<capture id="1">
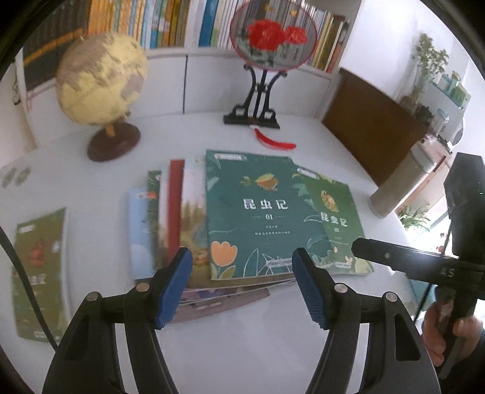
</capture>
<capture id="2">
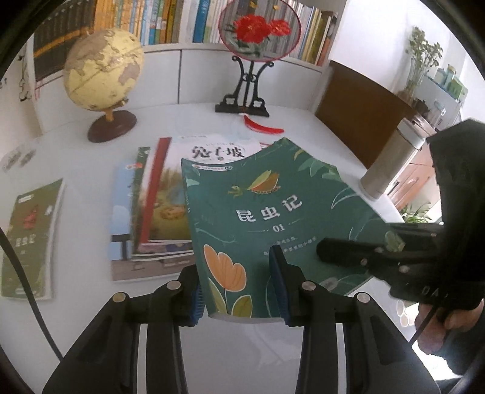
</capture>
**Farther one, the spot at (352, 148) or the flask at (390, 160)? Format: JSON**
{"answer": "spot at (352, 148)"}

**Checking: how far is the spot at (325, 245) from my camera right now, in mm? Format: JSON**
{"answer_mm": 126}

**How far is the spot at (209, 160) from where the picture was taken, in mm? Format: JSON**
{"answer_mm": 280}

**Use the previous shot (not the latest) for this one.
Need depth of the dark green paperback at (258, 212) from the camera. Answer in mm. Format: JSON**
{"answer_mm": 252}

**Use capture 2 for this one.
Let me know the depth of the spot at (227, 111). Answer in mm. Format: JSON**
{"answer_mm": 467}

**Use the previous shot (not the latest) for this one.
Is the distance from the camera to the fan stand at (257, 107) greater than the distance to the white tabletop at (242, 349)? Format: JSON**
{"answer": true}

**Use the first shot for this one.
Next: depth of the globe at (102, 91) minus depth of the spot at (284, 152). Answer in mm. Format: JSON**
{"answer_mm": -240}

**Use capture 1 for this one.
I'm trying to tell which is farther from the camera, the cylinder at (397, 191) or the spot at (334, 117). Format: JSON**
{"answer": "spot at (334, 117)"}

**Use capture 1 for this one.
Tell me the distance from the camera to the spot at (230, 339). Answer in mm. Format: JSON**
{"answer_mm": 179}

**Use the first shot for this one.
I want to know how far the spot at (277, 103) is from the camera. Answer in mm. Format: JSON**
{"answer_mm": 529}

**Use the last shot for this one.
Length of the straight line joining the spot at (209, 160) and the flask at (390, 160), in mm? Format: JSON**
{"answer_mm": 361}

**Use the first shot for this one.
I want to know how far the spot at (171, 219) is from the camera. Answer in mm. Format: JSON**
{"answer_mm": 237}

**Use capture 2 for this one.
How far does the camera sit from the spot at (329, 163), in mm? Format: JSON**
{"answer_mm": 410}

